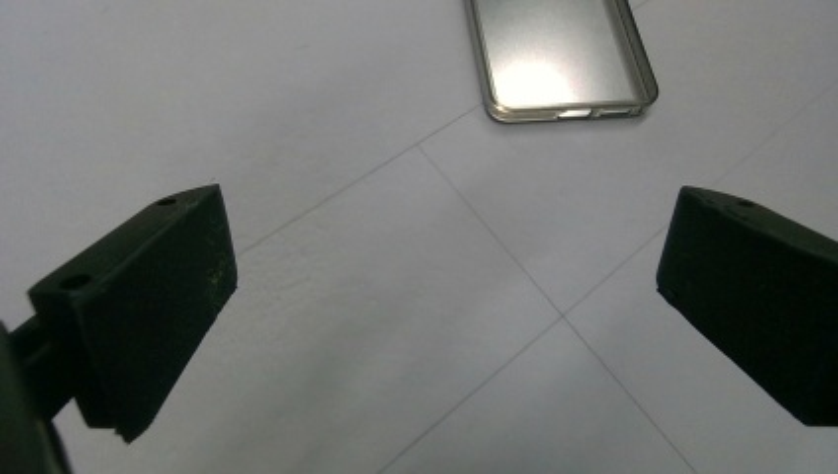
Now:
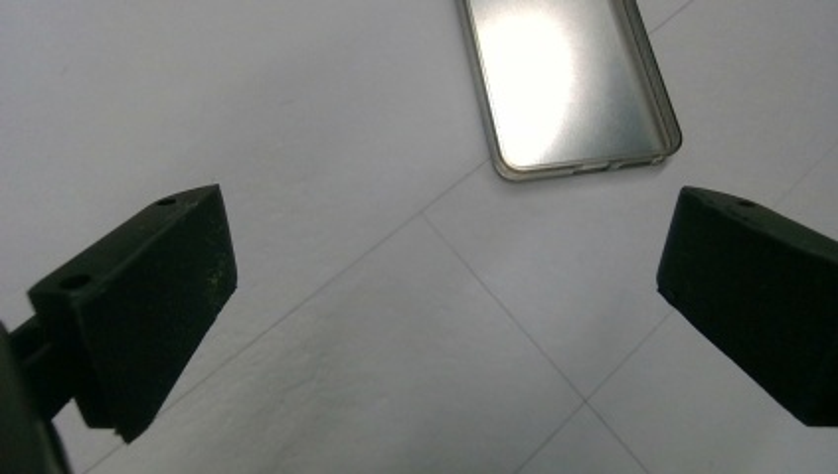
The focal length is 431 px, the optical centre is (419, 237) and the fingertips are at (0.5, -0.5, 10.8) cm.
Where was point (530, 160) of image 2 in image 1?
[519, 102]
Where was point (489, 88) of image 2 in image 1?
[484, 40]
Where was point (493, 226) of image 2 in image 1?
[483, 159]
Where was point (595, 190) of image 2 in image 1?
[579, 135]
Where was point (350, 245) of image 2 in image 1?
[350, 168]
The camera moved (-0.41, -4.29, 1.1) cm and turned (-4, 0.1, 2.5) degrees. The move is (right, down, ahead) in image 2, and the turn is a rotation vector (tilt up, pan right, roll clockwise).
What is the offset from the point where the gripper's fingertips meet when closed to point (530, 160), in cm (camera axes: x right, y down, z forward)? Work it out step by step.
In image 1: (519, 102)
Lens distortion: small
With the camera's turn undone = (519, 102) rotated by (4, -0.1, -2.5) degrees = (514, 64)
Shift in y = 64 - 160 = -96 px
Pixels from centre = 64 - 237 = -173 px
Depth = (focal length · move down - pixels from centre · move ahead) / shift = (431 · (-4.29) - (-173) · 1.1) / (-96) = (-1848.99 - (-190.3)) / (-96) = -1658.69 / (-96) = 17.3 cm
Right of the camera = (x - centre x) · depth / focal length = (530 - 419) · 17.3 / 431 = 4.5 cm
Down from the camera = (y - centre y) · depth / focal length = (160 - 237) · 17.3 / 431 = -3.1 cm
From the fingertips = (right, down, depth) - fingertips = (4.5, -3.1, 17.3) - (0.5, -0.5, 10.8) = (4.0, -2.6, 6.5) cm
Between the fingers? no
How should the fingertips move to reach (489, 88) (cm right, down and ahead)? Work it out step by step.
In image 1: (484, 40)
Lens distortion: small
With the camera's turn undone = (484, 40) rotated by (4, -0.1, -2.5) degrees = (476, 0)
Shift in y = 0 - 88 = -88 px
Pixels from centre = 0 - 237 = -237 px
Depth = (focal length · move down - pixels from centre · move ahead) / shift = (431 · (-4.29) - (-237) · 1.1) / (-88) = (-1848.99 - (-260.7)) / (-88) = -1588.29 / (-88) = 18.0 cm
Right of the camera = (x - centre x) · depth / focal length = (489 - 419) · 18.0 / 431 = 2.9 cm
Down from the camera = (y - centre y) · depth / focal length = (88 - 237) · 18.0 / 431 = -6.2 cm
From the fingertips = (right, down, depth) - fingertips = (2.9, -6.2, 18.0) - (0.5, -0.5, 10.8) = (2.4, -5.7, 7.2) cm
Between the fingers? no
